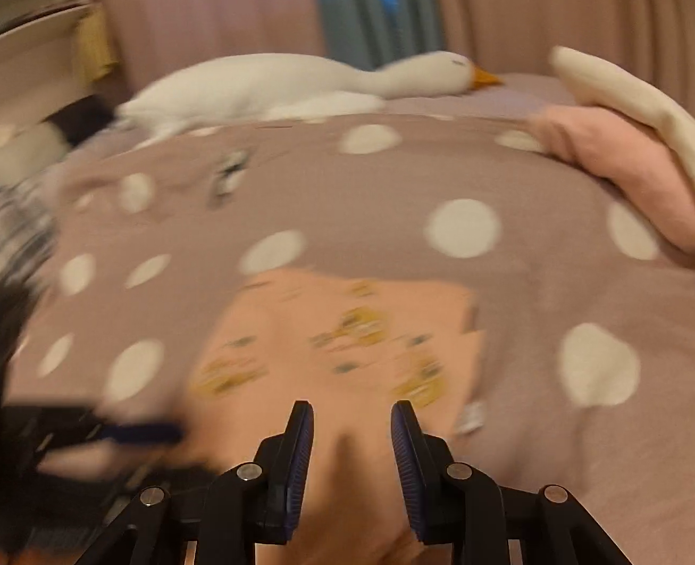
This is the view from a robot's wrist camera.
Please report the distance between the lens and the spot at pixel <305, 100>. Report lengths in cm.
Somewhere near 56.8 centimeters.

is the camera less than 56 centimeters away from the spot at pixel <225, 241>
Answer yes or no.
Yes

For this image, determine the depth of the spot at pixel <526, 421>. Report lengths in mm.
Close to 159 millimeters.

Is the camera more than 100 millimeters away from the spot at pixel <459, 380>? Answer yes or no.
Yes

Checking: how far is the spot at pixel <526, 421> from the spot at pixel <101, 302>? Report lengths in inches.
The distance is about 20.2 inches.

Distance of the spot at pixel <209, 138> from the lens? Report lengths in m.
It's about 0.495 meters away.

